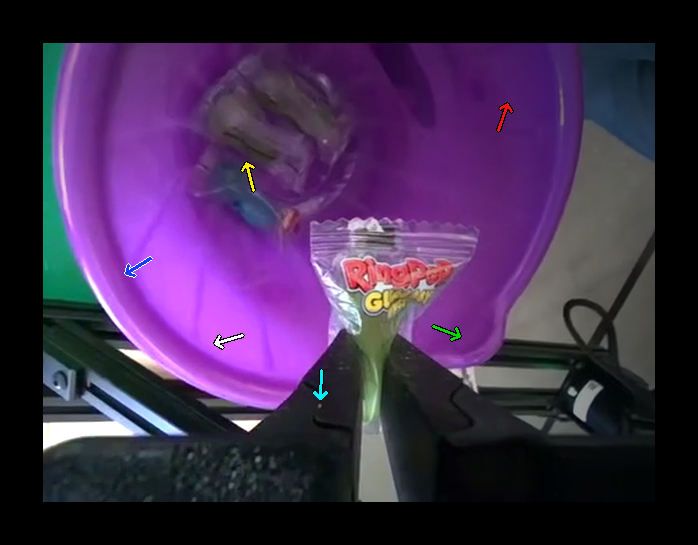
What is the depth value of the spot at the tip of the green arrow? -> Approximately 16.5 centimetres.
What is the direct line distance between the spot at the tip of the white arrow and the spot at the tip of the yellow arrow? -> Approximately 11.4 centimetres.
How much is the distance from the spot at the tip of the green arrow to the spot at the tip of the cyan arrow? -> Approximately 10.9 centimetres.
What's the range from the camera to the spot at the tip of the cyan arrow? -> Approximately 6.8 centimetres.
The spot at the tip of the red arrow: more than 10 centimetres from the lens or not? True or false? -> True.
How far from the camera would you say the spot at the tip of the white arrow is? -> Approximately 14.5 centimetres.
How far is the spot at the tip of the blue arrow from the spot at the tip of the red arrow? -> Approximately 14.5 centimetres.
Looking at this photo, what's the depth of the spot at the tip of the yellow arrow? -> Approximately 22.2 centimetres.
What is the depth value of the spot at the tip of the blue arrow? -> Approximately 11.7 centimetres.
